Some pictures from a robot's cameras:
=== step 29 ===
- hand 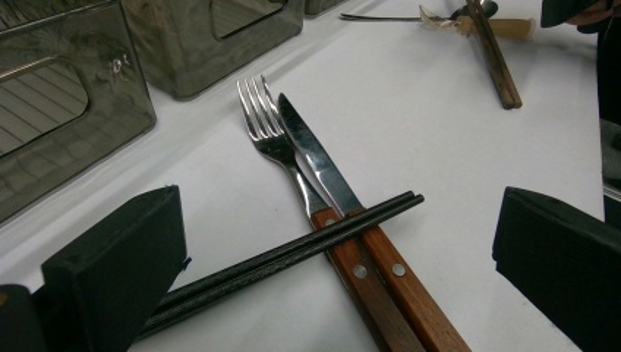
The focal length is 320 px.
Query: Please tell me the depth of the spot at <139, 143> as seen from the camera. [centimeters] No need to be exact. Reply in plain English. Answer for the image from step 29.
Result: The spot at <139, 143> is at a depth of 19 cm.
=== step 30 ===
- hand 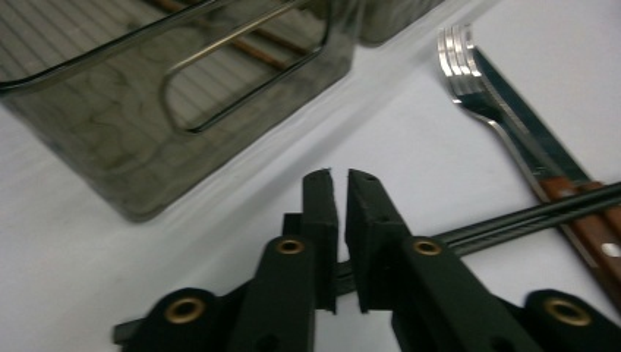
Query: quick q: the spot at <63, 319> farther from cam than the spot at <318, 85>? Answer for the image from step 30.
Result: No
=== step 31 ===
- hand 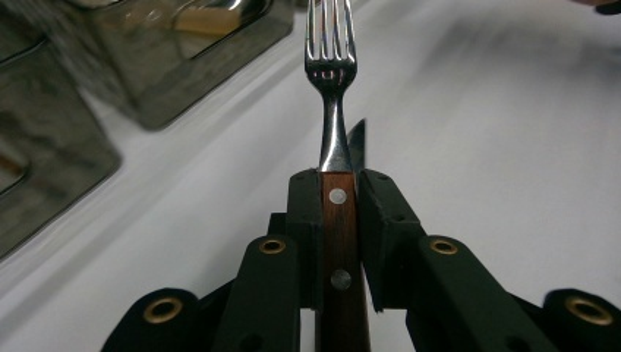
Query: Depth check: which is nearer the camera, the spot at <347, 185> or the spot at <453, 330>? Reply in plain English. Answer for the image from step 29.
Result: Weighing the spot at <347, 185> against the spot at <453, 330> for camera distance, the nearer is the spot at <453, 330>.
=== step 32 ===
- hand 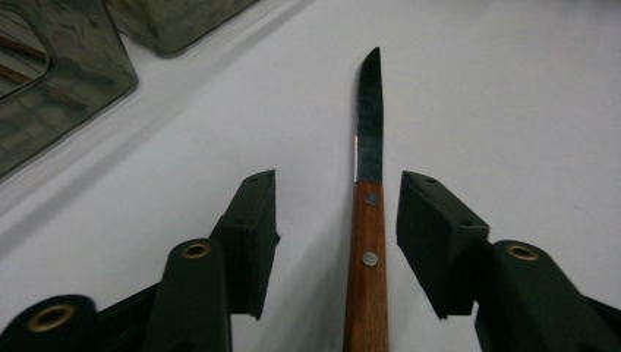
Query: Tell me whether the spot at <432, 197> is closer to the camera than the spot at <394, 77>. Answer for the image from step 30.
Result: Yes
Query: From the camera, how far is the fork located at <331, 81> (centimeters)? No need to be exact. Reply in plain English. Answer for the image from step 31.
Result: Seen from the camera, the fork located at <331, 81> lies at a depth of 12 cm.
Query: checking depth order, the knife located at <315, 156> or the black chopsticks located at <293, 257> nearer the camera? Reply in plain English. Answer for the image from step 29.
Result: Weighing the knife located at <315, 156> against the black chopsticks located at <293, 257> for camera distance, the nearer is the black chopsticks.
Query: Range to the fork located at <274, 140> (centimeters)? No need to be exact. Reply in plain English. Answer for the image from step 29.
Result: The camera depth at the fork located at <274, 140> is 20 cm.
